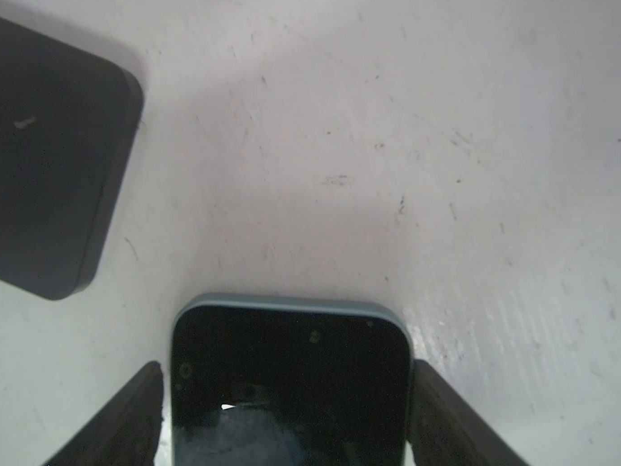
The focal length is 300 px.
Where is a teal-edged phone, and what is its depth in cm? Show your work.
Pixel: (292, 373)
Edges: (171, 380), (410, 380)
Apparent span = 410 - 171 = 239 px
Physical span ~ 6.9 cm
Depth = focal length * physical span / apparent span = 300 * 6.9 / 239 = 8.7 cm
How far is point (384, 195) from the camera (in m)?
0.093
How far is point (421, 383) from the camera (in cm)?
7.9
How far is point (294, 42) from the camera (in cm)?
9.1
